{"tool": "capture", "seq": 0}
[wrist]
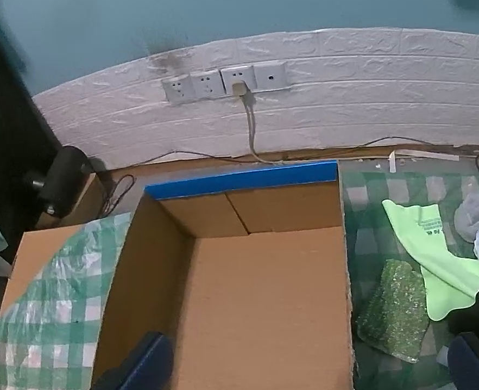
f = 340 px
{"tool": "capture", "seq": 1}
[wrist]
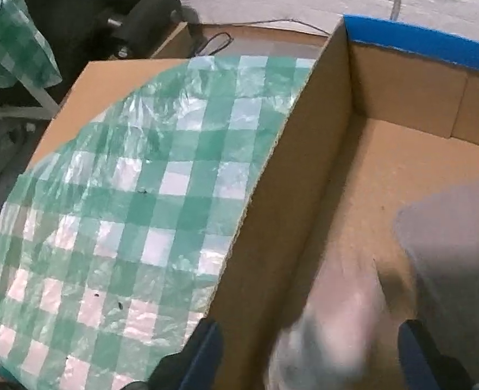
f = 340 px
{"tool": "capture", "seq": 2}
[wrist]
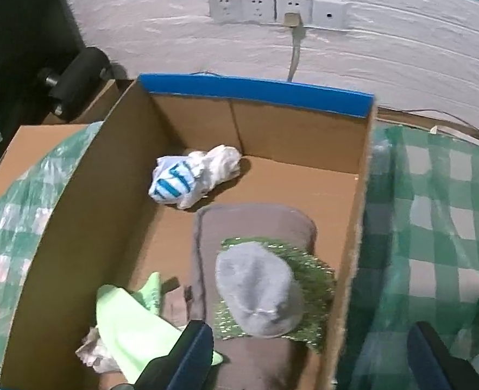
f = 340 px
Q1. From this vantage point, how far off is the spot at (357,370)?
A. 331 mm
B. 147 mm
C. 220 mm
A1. C.

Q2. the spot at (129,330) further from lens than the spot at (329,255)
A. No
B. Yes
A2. A.

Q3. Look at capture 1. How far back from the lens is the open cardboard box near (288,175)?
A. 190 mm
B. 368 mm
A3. A.

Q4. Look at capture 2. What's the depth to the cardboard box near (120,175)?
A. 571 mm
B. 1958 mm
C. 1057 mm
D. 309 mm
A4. D.

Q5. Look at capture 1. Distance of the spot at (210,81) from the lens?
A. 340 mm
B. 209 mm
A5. A.

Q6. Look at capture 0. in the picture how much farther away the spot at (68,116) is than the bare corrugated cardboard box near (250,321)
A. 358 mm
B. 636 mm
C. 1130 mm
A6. B.

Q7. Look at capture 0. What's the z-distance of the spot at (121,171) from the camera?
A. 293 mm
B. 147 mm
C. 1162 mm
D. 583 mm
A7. C.

